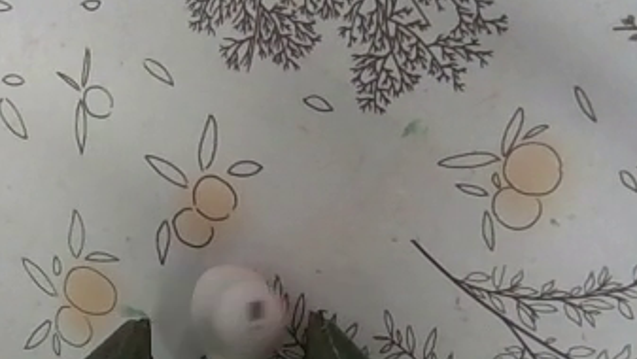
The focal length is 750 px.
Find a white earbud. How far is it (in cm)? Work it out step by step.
Position in the image: (237, 308)
Edges: (195, 325), (284, 325)
Size in the image = 284 - 195 = 89 px
True size ≈ 1.9 cm
Depth = focal length · true size / size in the image = 750 · 1.9 / 89 = 16.0 cm
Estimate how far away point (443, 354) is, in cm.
14.6
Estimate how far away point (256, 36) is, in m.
0.142
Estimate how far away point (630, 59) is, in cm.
12.5
